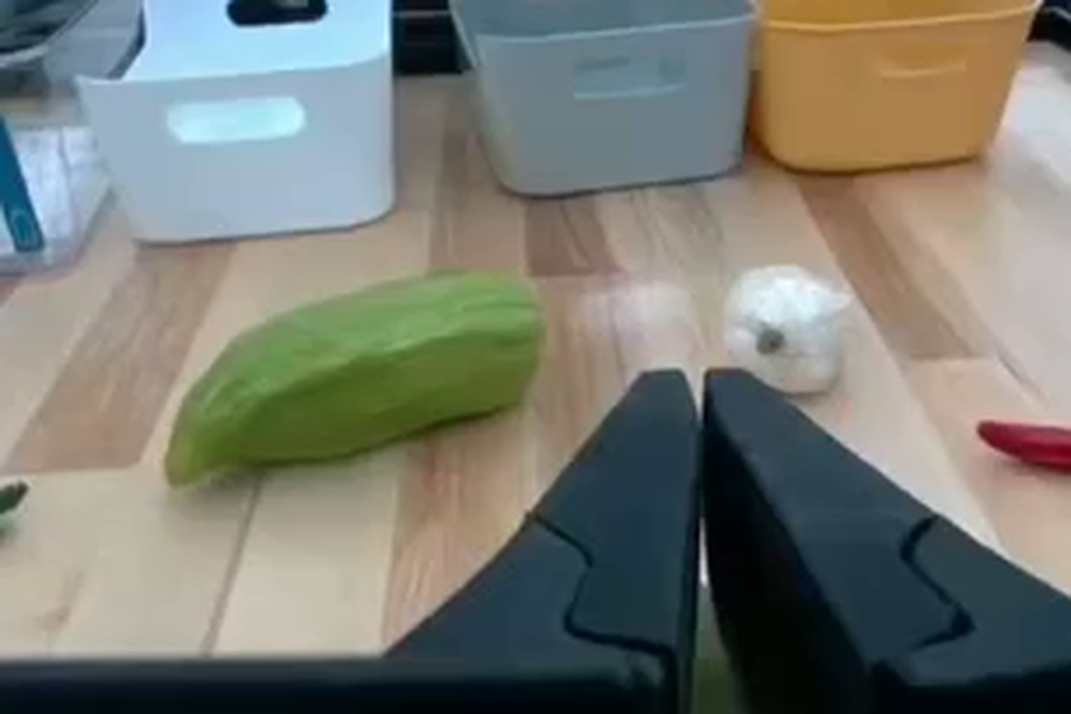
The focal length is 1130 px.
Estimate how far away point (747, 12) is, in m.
0.548
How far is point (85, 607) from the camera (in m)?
0.311
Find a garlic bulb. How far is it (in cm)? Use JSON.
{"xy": [789, 306], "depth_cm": 37.9}
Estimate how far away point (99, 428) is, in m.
0.387
